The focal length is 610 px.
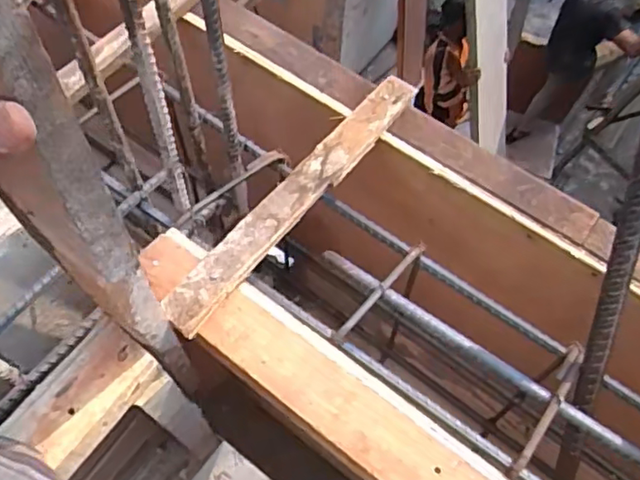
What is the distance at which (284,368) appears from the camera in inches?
18.99

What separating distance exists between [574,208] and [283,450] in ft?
1.56

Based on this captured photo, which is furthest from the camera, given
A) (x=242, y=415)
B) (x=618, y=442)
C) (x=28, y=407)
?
(x=242, y=415)

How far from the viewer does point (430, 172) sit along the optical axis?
59.0cm

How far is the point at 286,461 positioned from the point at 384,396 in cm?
36.7

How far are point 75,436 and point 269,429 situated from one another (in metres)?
0.38

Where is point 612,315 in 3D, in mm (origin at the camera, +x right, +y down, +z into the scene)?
(237, 61, 492)

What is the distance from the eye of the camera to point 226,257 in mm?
508

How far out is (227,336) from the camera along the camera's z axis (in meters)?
0.49

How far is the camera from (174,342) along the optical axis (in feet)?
1.70

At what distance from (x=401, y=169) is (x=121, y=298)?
0.33 meters

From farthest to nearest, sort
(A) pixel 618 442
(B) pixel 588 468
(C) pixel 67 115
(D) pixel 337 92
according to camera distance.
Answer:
1. (B) pixel 588 468
2. (D) pixel 337 92
3. (A) pixel 618 442
4. (C) pixel 67 115

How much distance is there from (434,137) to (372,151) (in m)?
0.06

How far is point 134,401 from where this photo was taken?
0.50 metres

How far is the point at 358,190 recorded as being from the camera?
670mm

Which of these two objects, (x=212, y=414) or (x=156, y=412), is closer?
(x=156, y=412)

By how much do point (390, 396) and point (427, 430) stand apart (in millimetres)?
38

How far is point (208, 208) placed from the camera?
60.5 centimetres

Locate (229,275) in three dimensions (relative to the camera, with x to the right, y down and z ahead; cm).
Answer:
(-7.5, 2.9, 50.3)

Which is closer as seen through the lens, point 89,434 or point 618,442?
point 89,434

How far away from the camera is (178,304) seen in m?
0.48

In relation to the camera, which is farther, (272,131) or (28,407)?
(272,131)

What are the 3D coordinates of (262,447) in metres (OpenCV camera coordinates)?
(-0.076, 0.274, 0.802)
